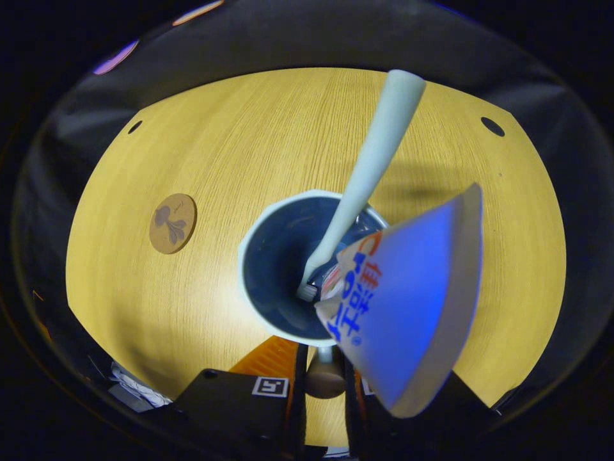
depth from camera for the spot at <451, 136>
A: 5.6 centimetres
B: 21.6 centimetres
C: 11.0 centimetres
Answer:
B: 21.6 centimetres
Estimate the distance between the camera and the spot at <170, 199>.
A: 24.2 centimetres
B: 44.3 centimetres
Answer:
A: 24.2 centimetres
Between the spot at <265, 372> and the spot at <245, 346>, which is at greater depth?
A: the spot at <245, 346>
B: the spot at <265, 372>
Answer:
A: the spot at <245, 346>
